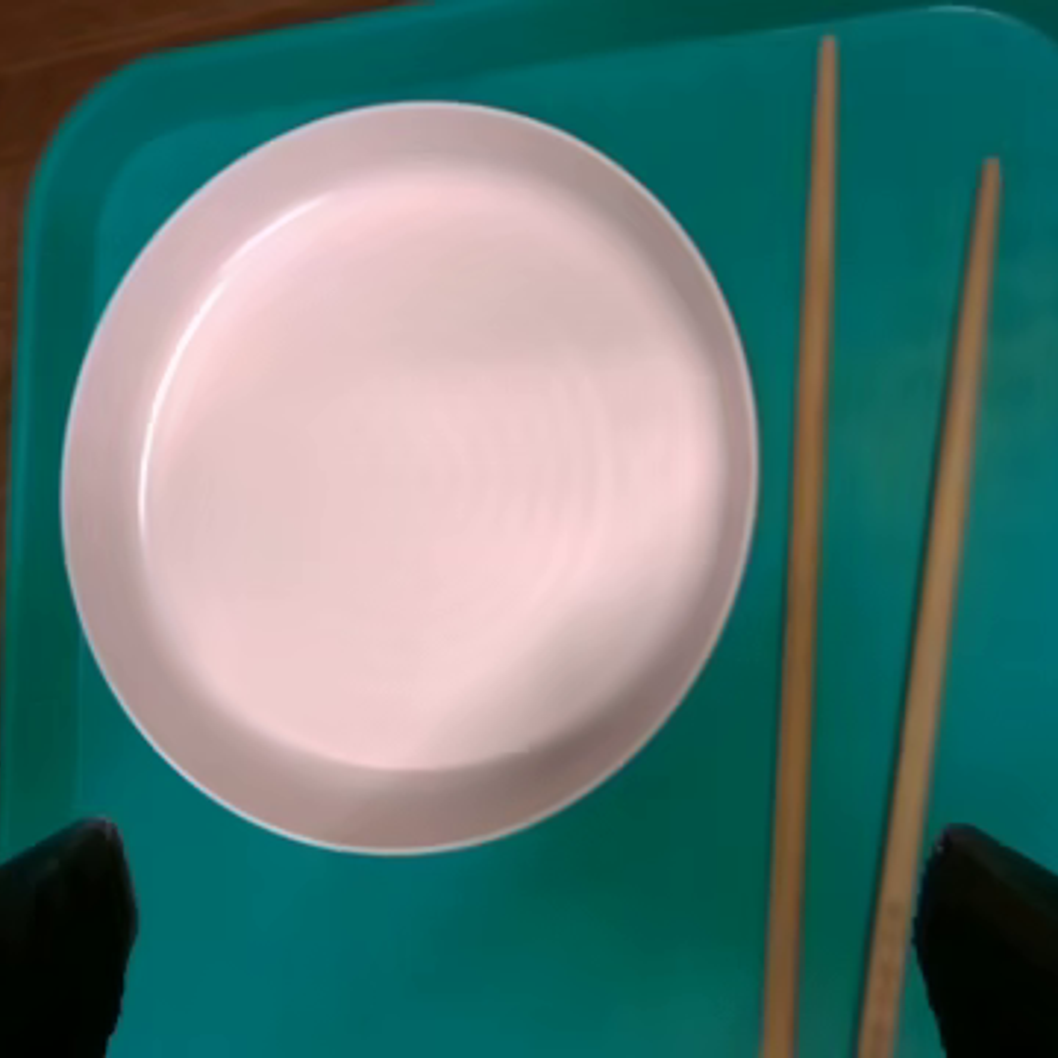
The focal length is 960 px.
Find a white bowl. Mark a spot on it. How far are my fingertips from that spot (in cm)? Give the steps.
Where the fingertips would meet: pixel (518, 876), depth ≈ 9.5 cm
White bowl: pixel (415, 424), depth ≈ 25.7 cm
Ahead = object depth − fingertip depth = 25.7 − 9.5 = 16.2 cm
Right of the fingertips ≈ -2.8 cm
Down from the fingertips ≈ -6.2 cm
Straight-line distance = √(ahead² + right² + down²) = √(16.2² + (-2.8)² + (-6.2)²) = 17.6 cm
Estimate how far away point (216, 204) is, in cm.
26.4
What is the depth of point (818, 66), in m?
0.238
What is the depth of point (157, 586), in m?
0.269
